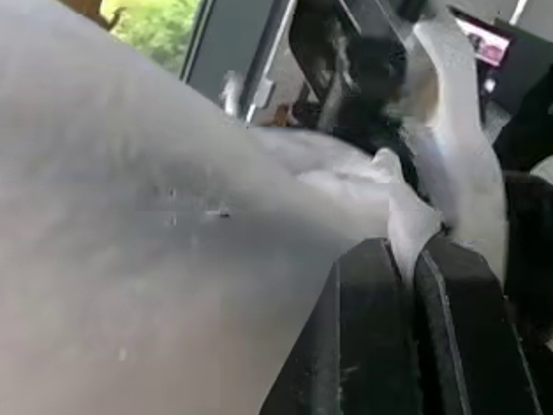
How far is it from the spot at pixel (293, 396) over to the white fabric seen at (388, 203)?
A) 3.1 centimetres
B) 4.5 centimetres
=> B) 4.5 centimetres
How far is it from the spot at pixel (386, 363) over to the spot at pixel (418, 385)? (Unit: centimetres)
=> 0.4 centimetres
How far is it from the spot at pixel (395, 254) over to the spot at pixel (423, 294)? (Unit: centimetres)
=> 1.3 centimetres
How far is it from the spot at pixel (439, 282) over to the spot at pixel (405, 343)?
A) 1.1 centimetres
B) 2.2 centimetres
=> A) 1.1 centimetres
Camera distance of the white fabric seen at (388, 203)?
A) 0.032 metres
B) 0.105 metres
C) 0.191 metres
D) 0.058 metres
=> B) 0.105 metres
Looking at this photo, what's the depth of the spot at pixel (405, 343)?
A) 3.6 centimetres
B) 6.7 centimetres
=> B) 6.7 centimetres
